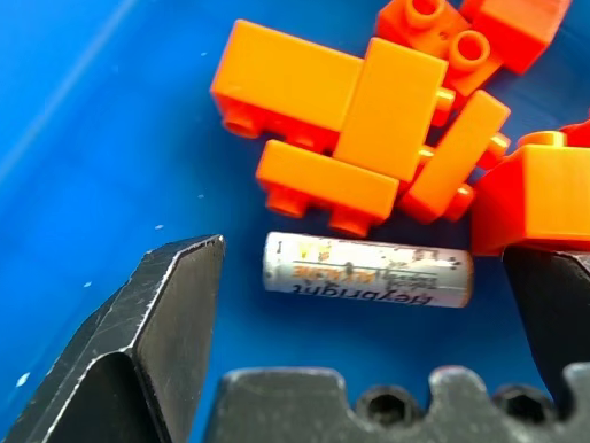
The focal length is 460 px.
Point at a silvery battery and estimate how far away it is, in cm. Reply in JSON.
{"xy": [304, 265], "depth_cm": 9.7}
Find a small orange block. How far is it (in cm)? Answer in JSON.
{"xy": [541, 197], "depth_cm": 8.6}
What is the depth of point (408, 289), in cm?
10.0
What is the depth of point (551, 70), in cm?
12.3
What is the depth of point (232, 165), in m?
0.113
